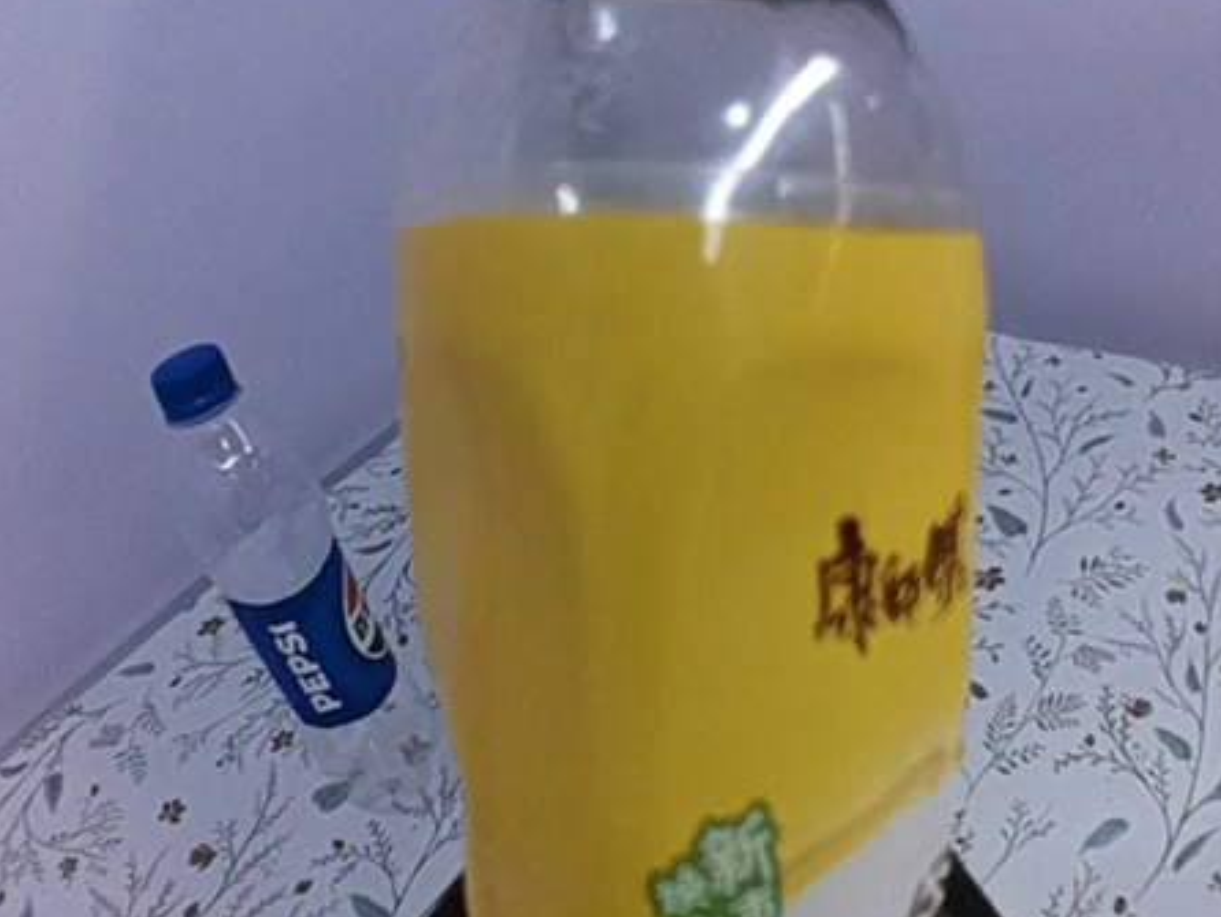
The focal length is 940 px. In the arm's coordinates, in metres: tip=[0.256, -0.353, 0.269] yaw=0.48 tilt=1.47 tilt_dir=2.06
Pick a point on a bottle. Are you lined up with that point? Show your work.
Bottle: at (693, 321)
Spot straight below the gripper: (713, 863)
Offset right in the picture ≈ 0.007 m (as if seen from straight overhead; perspective puts the point's pixel left of the landing spot)
Offset up in the picture ≈ -0.012 m (as if seen from straight overhead; perspective puts the point's pixel above the landing spot)
Picture right, in the arm's axes = (cos(yaw), sin(yaw)) = (cos(0.48), sin(0.48)) = (0.887, 0.462)
Picture up, in the arm's axes = (-sin(yaw), cos(yaw)) = (-0.462, 0.887)
Move = offset right · picture right + offset up · picture up = 0.007 · (0.887, 0.462) + (-0.012) · (-0.462, 0.887) = (0.012, -0.007) m
Goal = tip + move = (0.256, -0.353) + (0.012, -0.007) = (0.268, -0.360) m
Distance to move = √(0.012² + (-0.007)²) = 0.014 m
Lined up (within 0.02 m)? 0.014 < 0.02, so yes
